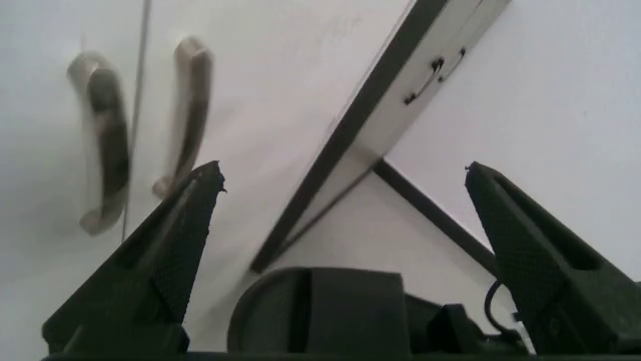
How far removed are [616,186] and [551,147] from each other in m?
0.174

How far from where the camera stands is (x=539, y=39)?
75.0cm

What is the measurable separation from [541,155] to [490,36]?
33.9cm

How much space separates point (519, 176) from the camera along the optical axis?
2.946 feet

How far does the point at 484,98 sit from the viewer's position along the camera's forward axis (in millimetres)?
858

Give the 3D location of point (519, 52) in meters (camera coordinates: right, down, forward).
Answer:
(0.489, -0.319, 0.778)

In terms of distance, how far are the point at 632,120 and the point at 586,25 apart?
242mm

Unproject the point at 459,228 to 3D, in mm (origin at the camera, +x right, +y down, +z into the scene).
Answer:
(462, 143, 1059)

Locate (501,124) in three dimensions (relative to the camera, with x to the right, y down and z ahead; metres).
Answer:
(0.493, -0.160, 0.867)

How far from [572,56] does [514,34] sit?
0.447 ft

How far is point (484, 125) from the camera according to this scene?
0.888m

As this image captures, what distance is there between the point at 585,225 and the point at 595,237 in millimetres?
42

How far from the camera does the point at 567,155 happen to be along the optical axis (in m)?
0.820

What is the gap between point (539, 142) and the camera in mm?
839

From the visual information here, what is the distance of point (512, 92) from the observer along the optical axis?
2.694ft

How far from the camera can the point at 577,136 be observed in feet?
2.606

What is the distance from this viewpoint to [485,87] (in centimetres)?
84.6

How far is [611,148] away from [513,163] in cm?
20.9
